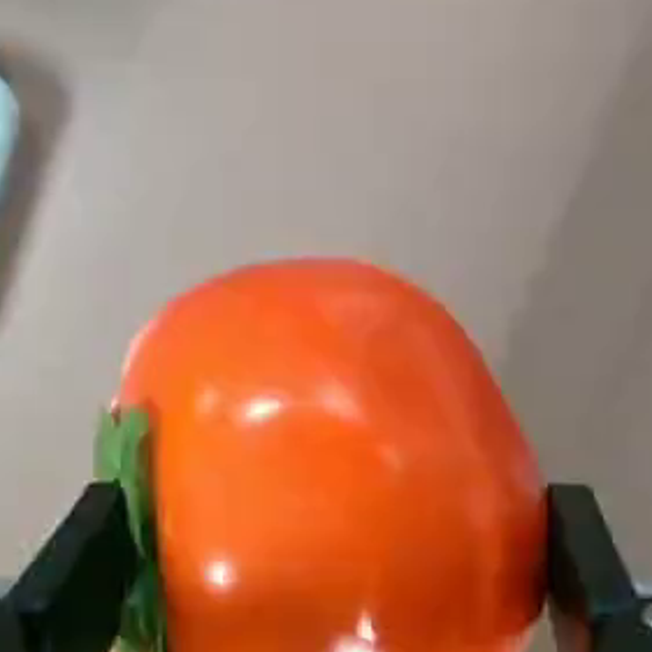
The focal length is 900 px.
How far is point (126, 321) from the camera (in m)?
0.428
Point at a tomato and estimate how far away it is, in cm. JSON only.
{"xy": [351, 490], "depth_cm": 12.0}
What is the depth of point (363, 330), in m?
0.133
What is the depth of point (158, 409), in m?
0.132
